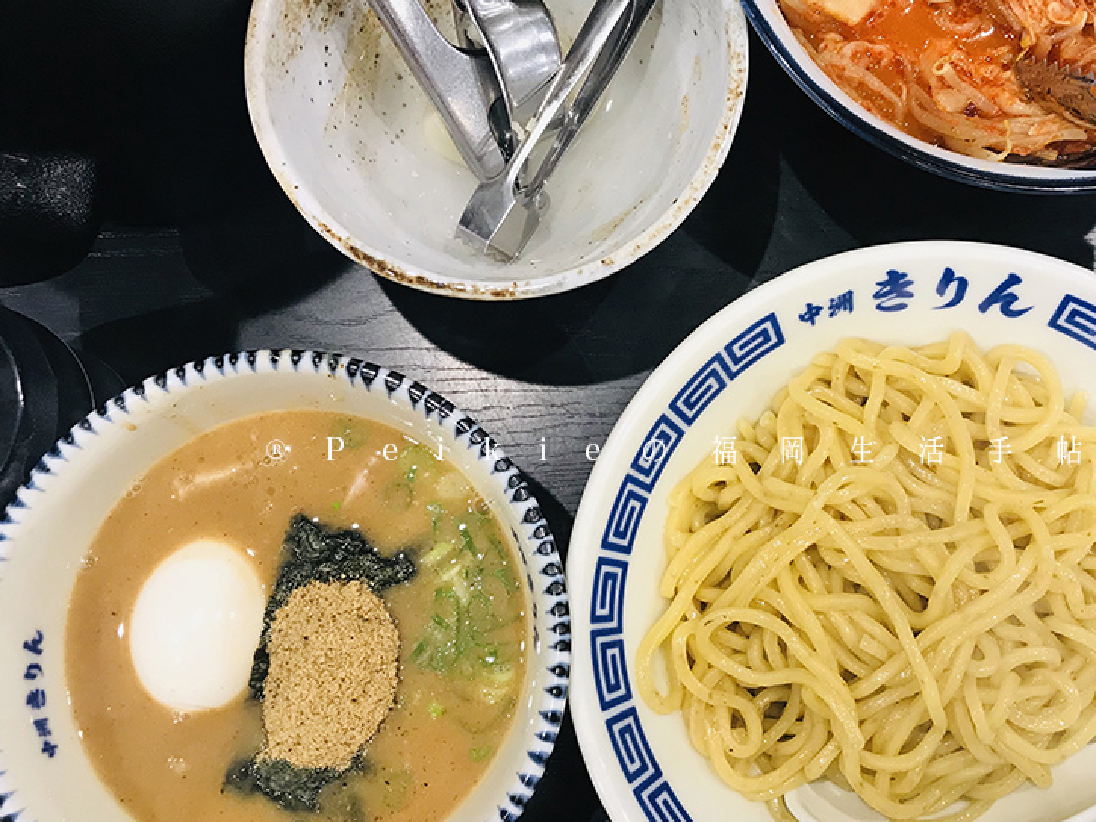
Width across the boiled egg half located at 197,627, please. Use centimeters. 4.0 centimeters
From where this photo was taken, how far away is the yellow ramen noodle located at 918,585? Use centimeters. 40.0 centimeters
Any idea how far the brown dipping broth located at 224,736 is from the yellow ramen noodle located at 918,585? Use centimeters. 21.8 centimeters
